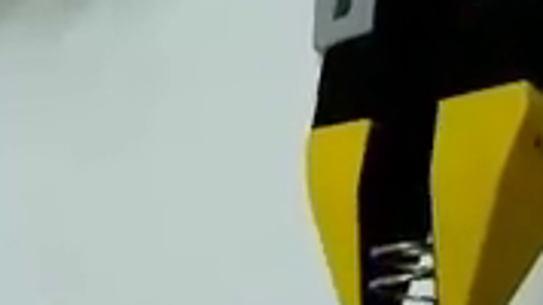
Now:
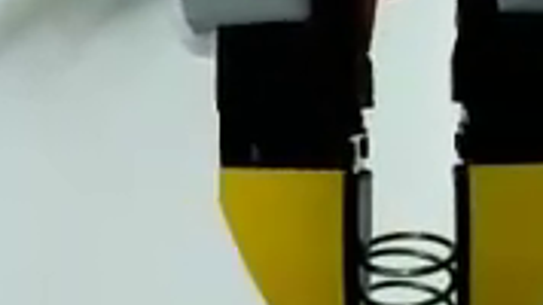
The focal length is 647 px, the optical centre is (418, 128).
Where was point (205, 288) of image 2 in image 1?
[214, 211]
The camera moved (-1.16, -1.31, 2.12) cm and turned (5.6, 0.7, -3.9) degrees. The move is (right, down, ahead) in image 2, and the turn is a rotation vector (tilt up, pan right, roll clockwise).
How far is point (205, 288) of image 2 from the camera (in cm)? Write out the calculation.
Same point in image 1: (214, 211)
Lens distortion: too large to triangulate
Depth ~ 35.1 cm
